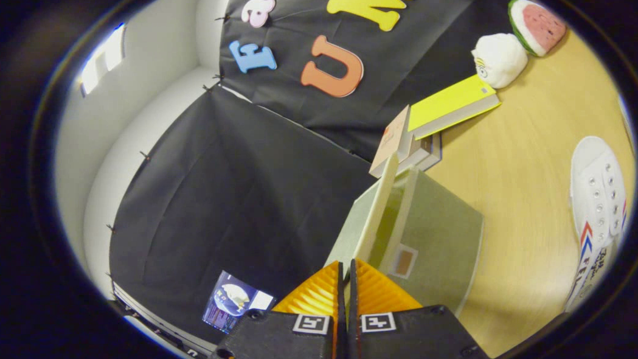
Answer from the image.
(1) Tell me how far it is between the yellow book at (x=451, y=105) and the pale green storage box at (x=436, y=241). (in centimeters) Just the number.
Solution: 42.0
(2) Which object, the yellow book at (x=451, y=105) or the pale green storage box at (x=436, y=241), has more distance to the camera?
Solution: yellow book
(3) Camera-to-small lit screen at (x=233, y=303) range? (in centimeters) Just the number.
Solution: 69.1
